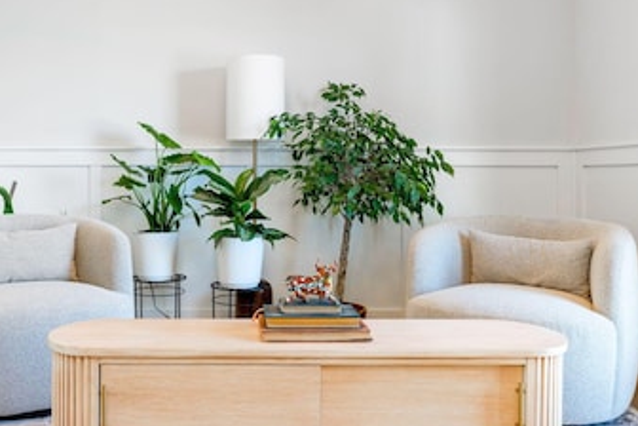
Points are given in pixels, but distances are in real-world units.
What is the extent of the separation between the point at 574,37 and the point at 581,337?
7.29ft

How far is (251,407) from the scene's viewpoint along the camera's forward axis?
6.84 ft

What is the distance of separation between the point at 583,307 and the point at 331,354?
4.28 feet

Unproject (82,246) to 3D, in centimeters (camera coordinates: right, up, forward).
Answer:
(-107, -15, 332)

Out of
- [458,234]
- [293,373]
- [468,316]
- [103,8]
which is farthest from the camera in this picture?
[103,8]

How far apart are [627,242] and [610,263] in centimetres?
13

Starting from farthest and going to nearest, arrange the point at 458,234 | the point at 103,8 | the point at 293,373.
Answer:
the point at 103,8, the point at 458,234, the point at 293,373

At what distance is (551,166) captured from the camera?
4.43 m

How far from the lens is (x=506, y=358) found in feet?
7.02

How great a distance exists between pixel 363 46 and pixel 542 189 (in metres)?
1.33

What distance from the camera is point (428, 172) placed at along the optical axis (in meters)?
4.01

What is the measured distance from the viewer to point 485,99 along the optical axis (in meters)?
4.39

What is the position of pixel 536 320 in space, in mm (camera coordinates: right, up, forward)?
(788, -385, 2822)

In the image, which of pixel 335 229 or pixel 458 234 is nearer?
pixel 458 234

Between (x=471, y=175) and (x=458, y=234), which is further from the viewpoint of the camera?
(x=471, y=175)

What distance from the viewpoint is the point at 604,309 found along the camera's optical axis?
2.94 metres

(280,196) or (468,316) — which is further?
(280,196)

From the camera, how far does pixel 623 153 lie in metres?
3.86

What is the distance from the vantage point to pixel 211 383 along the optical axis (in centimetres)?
207

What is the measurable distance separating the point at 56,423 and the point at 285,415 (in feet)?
2.12

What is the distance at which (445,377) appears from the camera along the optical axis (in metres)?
2.14

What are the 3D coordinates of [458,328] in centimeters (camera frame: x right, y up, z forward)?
(43, -36, 241)

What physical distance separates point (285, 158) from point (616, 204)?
5.80ft
